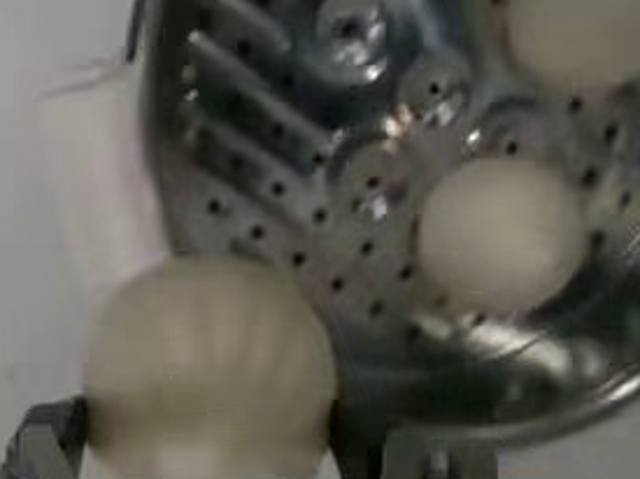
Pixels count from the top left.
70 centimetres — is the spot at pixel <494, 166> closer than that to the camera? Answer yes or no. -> yes
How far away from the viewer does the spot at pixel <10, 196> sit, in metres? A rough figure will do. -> 0.47 metres
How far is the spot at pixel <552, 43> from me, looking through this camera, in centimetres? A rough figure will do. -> 35 centimetres
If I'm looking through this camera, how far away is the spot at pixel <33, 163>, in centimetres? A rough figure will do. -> 47 centimetres
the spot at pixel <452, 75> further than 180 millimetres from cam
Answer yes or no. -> yes
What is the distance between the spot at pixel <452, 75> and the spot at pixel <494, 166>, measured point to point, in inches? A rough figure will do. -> 2 inches
